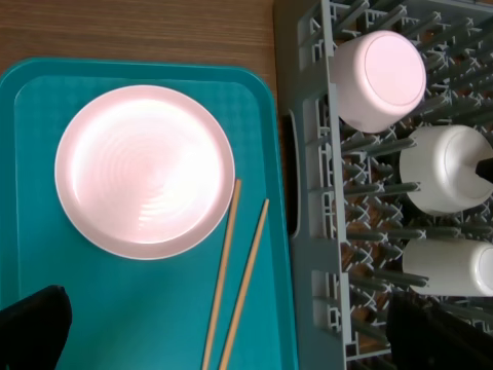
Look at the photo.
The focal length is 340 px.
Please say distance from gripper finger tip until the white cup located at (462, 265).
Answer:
~365 millimetres.
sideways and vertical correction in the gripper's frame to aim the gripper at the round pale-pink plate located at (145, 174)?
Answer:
Left 94 millimetres / down 78 millimetres.
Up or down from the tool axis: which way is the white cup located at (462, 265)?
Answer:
Down.
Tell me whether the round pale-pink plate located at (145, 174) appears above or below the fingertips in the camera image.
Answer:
Above.
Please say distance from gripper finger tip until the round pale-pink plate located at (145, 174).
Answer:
~293 millimetres.
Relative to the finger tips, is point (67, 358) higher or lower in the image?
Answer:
Lower.
